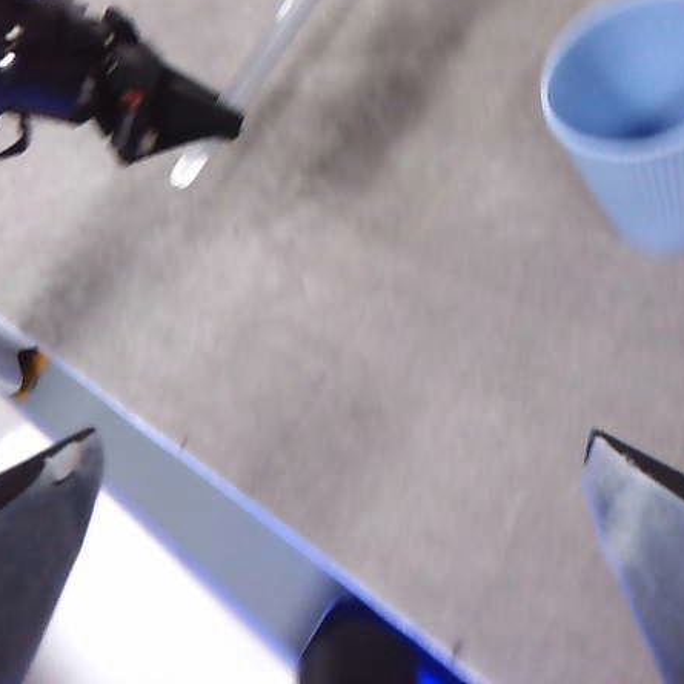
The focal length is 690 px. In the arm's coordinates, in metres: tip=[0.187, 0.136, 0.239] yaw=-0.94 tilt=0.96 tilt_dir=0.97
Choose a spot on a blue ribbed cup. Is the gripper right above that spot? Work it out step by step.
Blue ribbed cup: at (650, 69)
Where the gripper would land: (558, 599)
Gap right in the image ≈ 0.086 m
Gap up in the image ≈ 0.222 m
Image right, in the arm's axes = (cos(yaw), sin(yaw)) = (cos(-0.94), sin(-0.94)) = (0.590, -0.808)
Image up, in the arm's axes = (-sin(yaw), cos(yaw)) = (0.808, 0.590)
Move = gap right × image right + gap up × image up = 0.086 × (0.590, -0.808) + 0.222 × (0.808, 0.590) = (0.230, 0.061) m
Target = tip + move = (0.187, 0.136) + (0.230, 0.061) = (0.417, 0.197) m
Length of the move = √(0.230² + 0.061²) = 0.238 m
Lined up (within 0.02 m)? 0.238 ≥ 0.02, so no
